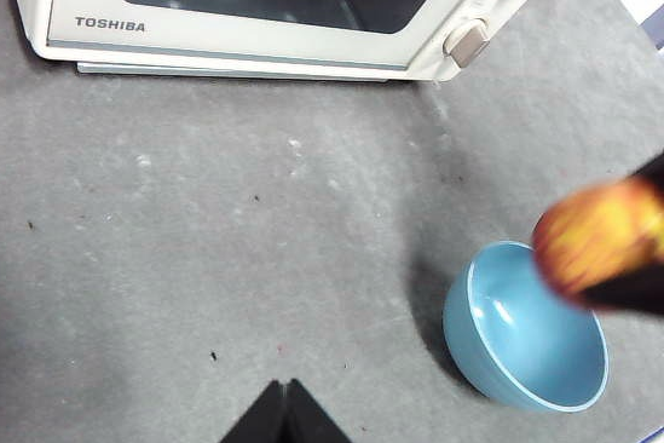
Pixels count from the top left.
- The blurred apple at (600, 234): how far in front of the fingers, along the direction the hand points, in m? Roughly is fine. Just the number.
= 0.16
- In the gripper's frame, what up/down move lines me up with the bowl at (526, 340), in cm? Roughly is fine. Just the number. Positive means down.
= 13
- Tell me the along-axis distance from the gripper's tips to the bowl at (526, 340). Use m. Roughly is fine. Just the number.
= 0.27
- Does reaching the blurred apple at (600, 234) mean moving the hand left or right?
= right
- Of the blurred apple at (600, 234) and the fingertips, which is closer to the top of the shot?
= the blurred apple at (600, 234)
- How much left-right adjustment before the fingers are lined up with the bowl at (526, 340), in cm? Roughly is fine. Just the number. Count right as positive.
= 18
